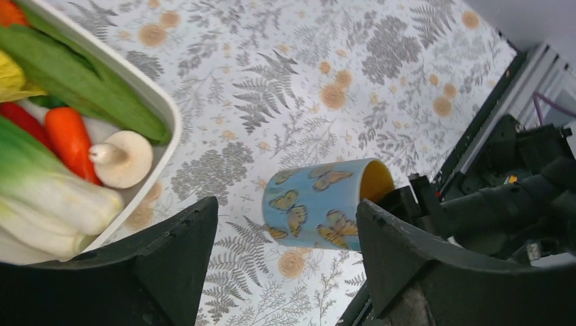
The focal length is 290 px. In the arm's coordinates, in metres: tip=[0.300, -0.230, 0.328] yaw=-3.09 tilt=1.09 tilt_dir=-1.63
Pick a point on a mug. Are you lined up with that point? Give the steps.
Mug: pixel (314, 193)
Where the gripper would land, going straight down: (245, 219)
Gap right in the image ≈ 0.048 m
Gap up in the image ≈ 0.018 m
Image right, in the arm's axes = (cos(yaw), sin(yaw)) = (cos(-3.09), sin(-3.09)) = (-0.999, -0.052)
Image up, in the arm's axes = (-sin(yaw), cos(yaw)) = (0.052, -0.999)
Move = gap right * image right + gap up * image up = 0.048 * (-0.999, -0.052) + 0.018 * (0.052, -0.999) = (-0.047, -0.020) m
New position = tip + move = (0.300, -0.230) + (-0.047, -0.020) = (0.253, -0.250) m
Distance to move = sqrt((-0.047)^2 + (-0.020)^2) = 0.051 m
Lined up (within 0.02 m)? 0.051 >= 0.02, so no
